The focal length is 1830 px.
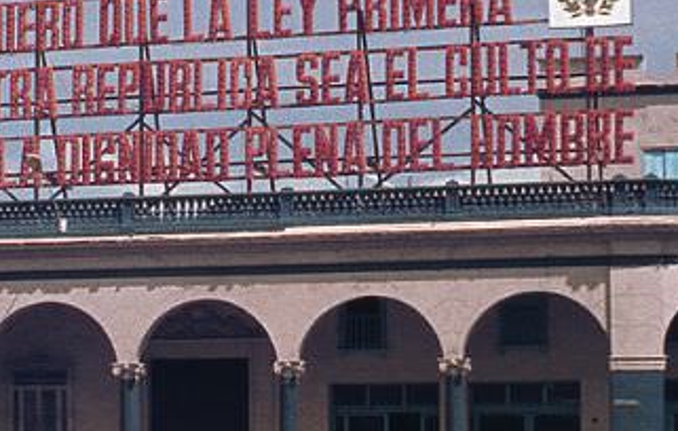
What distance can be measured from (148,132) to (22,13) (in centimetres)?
524

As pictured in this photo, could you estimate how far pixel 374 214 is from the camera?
42.4 m

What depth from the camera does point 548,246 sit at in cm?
4139

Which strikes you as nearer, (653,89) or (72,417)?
(72,417)

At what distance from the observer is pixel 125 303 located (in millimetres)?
43328

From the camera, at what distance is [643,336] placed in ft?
134

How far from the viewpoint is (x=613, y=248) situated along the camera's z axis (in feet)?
135

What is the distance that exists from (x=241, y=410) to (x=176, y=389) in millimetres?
1736

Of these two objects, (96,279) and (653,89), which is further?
(653,89)

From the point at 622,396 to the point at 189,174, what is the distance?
1160 centimetres

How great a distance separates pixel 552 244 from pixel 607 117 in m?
3.94

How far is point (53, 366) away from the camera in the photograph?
150ft

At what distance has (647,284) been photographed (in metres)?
41.0

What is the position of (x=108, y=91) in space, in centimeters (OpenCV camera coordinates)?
(-580, -313, 4599)

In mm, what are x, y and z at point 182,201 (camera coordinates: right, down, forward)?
(-3728, -329, 43659)

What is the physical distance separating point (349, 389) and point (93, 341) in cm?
665

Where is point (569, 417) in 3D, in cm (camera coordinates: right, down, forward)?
(530, 467, 4306)

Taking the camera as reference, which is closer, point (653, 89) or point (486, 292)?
point (486, 292)

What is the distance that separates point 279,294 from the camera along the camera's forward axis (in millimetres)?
42578

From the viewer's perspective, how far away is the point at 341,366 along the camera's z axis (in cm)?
4402

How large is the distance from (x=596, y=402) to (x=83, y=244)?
12524mm
